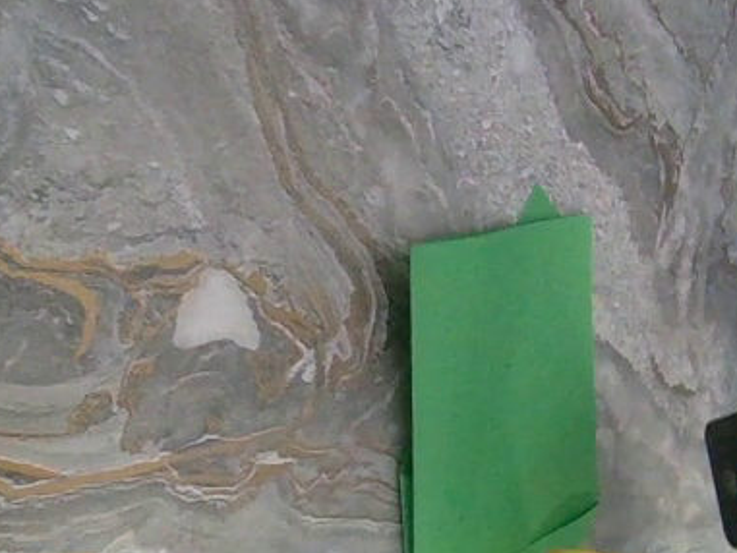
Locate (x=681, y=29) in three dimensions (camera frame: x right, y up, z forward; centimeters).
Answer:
(11.7, 9.2, 29.7)

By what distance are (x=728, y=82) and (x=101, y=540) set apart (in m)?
0.299

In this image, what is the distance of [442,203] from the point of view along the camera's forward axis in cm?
21.1

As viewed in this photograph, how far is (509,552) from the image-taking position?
234mm

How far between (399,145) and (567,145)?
7.5 centimetres

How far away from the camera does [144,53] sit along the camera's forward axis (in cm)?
15.1

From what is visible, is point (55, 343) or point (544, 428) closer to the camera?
point (55, 343)

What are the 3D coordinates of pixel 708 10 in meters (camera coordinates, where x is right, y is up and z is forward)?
(0.133, 0.104, 0.312)

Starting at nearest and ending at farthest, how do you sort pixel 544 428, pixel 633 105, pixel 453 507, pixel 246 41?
1. pixel 246 41
2. pixel 453 507
3. pixel 544 428
4. pixel 633 105

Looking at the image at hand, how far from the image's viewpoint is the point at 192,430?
0.524 ft

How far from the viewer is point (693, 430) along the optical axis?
0.315 metres

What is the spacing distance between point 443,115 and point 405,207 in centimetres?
2.9

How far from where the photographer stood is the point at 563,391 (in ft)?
0.817

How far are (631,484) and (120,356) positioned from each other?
0.208 metres

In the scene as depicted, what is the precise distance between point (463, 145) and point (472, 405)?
0.240 ft

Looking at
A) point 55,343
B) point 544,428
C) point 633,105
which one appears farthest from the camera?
point 633,105

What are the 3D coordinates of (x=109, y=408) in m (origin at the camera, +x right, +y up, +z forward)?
(-0.052, -0.026, 0.147)

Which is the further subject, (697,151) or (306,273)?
(697,151)

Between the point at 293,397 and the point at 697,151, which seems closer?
the point at 293,397

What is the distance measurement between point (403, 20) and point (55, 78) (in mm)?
95

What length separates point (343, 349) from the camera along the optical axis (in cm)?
18.8

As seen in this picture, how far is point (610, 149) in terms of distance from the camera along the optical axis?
26.6 centimetres

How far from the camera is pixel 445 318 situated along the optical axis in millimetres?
206
